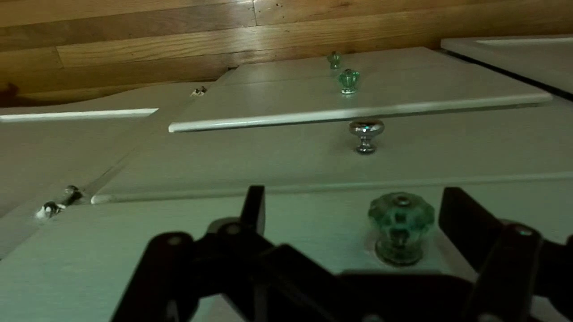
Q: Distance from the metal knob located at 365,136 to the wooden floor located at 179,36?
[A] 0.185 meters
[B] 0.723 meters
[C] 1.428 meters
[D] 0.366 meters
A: B
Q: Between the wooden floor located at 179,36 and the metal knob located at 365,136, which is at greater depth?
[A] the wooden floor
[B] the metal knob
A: A
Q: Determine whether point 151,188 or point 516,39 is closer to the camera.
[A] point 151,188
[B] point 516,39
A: A
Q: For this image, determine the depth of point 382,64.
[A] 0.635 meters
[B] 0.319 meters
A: A
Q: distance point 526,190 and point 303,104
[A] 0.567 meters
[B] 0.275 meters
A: B
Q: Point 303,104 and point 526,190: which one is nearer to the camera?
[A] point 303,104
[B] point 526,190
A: B
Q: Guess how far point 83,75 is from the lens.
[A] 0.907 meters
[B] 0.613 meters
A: A
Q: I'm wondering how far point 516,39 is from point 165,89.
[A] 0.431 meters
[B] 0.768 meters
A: B
